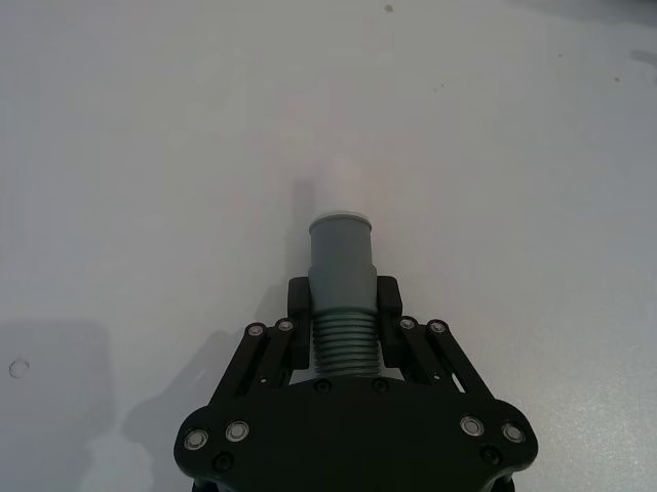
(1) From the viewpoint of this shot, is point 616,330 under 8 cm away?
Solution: No.
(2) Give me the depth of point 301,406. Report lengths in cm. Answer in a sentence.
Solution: The camera is separated from point 301,406 by 10.7 cm.
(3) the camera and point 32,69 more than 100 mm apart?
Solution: Yes.
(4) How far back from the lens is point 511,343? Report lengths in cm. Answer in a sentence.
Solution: The camera is separated from point 511,343 by 18.0 cm.
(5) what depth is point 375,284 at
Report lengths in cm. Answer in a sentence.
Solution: Looking through the camera, point 375,284 is about 16.6 cm away.
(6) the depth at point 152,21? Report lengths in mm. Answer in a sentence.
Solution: Seen from the camera, point 152,21 lies at a depth of 229 mm.
